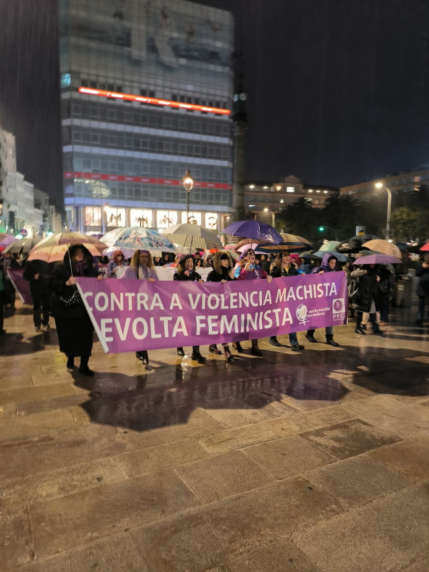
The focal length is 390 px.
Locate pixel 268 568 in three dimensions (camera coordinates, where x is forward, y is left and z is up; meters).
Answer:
(2.35, -0.33, -1.70)

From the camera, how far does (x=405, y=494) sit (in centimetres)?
308

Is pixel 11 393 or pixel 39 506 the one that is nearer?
pixel 39 506

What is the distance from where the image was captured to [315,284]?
743 cm

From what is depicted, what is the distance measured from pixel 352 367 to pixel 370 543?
4.21 metres

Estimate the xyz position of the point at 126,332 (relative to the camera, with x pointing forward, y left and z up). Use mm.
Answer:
(5434, 1219, -651)

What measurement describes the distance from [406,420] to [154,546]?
3249 mm

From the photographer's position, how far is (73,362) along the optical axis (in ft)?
20.0

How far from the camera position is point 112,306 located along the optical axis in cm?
536

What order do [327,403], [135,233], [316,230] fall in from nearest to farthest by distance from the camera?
[327,403], [135,233], [316,230]

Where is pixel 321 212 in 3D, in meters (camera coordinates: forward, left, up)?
(55.41, -15.18, 10.34)

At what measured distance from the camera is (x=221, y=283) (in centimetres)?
632

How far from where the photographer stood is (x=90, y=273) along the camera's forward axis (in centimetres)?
591

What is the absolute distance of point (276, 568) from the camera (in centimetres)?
235

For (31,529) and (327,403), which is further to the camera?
(327,403)

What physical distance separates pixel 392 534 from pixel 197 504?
4.46 ft

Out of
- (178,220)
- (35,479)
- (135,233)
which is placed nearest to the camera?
(35,479)

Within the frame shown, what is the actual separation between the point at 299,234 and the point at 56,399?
54377 millimetres

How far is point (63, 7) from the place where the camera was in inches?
2739

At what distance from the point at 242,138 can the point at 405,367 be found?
238ft

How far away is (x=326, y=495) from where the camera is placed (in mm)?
3066

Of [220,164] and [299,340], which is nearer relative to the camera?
[299,340]

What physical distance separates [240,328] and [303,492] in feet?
11.6
